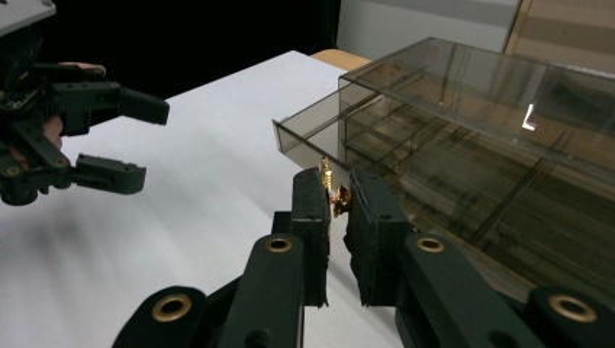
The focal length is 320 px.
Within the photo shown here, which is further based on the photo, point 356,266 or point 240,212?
point 240,212

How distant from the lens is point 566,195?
0.565ft

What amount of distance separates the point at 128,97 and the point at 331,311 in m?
0.24

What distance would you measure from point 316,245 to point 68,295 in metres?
0.26

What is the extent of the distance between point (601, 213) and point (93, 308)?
33.2cm

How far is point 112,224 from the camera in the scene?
298 millimetres

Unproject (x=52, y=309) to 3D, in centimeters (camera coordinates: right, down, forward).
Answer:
(-19.1, 10.3, 23.6)

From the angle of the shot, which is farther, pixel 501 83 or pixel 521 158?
pixel 501 83

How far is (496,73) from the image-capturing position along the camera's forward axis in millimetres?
281

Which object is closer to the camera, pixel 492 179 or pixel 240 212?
pixel 492 179

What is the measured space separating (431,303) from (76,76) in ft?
1.02

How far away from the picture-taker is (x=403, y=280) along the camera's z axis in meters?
0.07

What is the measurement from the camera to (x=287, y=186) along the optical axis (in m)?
0.32

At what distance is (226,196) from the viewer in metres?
0.32

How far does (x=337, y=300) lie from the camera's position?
0.742ft

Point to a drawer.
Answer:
(309,134)

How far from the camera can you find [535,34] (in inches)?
44.58

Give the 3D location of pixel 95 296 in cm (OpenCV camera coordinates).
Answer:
(-16.4, 9.5, 24.2)
